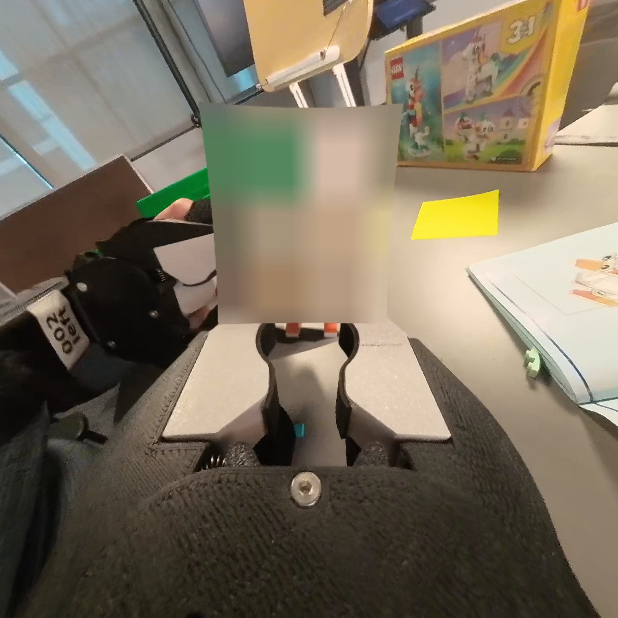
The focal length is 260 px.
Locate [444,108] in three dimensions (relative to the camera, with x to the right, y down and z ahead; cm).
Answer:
(16.5, -24.5, 31.7)

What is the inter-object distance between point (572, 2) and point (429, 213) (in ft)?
0.590

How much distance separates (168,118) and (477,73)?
9.242 ft

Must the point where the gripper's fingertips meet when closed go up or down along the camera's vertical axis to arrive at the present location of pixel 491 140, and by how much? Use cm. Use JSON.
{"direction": "up", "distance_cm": 18.1}

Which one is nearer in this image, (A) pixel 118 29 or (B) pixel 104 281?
(B) pixel 104 281

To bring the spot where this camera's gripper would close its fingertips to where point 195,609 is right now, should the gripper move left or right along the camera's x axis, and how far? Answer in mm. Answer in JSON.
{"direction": "left", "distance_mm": 16}

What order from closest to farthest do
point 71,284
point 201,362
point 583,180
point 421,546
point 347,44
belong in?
point 421,546 < point 201,362 < point 71,284 < point 583,180 < point 347,44

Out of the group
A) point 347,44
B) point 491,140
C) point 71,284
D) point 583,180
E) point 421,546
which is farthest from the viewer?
point 347,44

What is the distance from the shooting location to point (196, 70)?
2170mm

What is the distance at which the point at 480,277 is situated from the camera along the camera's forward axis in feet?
0.695

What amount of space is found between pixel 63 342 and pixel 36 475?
113 mm

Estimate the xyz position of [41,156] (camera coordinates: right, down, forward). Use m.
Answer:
(-2.176, -1.237, 2.108)

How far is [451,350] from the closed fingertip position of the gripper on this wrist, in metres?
0.114

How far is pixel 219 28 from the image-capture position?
106.8 centimetres

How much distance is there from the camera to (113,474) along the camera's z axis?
5.6cm

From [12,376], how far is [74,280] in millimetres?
67

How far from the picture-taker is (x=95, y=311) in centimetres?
15.9

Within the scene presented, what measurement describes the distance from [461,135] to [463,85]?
0.050 m

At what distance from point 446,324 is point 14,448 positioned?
309 millimetres

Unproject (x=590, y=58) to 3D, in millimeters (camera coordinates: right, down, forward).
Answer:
(364, -324, 335)

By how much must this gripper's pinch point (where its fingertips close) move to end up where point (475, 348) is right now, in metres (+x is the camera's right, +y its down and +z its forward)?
(0.115, 0.040, 0.025)

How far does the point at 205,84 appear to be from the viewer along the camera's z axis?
223.2 centimetres

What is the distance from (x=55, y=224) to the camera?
222.9 cm

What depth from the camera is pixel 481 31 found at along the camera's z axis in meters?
0.250

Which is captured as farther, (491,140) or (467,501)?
(491,140)

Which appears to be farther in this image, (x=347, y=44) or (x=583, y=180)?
(x=347, y=44)

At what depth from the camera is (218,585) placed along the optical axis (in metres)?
0.039
